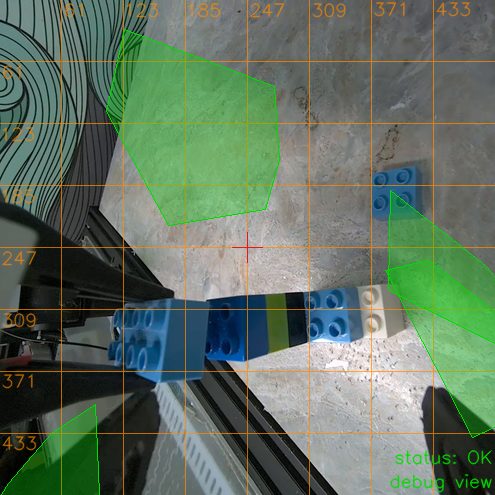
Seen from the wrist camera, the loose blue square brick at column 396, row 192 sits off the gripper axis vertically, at 31 millimeters up.
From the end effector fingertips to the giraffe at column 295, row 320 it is 86 millimeters.
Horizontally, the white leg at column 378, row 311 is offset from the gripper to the right.
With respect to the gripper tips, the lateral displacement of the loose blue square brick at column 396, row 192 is 76 millimeters to the right.
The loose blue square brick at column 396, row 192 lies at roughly 195 millimeters from the camera.
